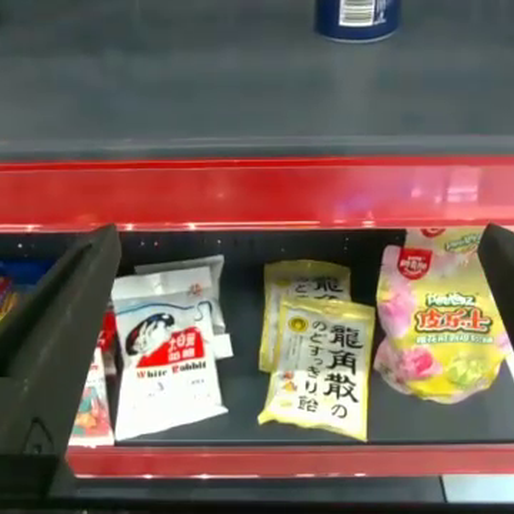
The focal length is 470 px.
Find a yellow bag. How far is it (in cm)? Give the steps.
Position in the image: (317, 380)
Edges: (279, 358), (369, 373)
Size in pixels = sqrt((369 - 279)**2 + (373 - 358)**2) = 91 px
Actual size ~ 11.7 cm
Distance = focal length * actual size / size in pixels = 470 * 11.7 / 91 = 60.4 cm
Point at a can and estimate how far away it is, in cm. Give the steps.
Position in the image: (353, 20)
Edges: (316, 21), (399, 21)
Size in pixels = 399 - 316 = 83 px
Actual size ~ 6.3 cm
Distance = focal length * actual size / size in pixels = 470 * 6.3 / 83 = 35.7 cm
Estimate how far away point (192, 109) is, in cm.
29.4
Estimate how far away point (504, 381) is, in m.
0.613
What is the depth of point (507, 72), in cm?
32.1
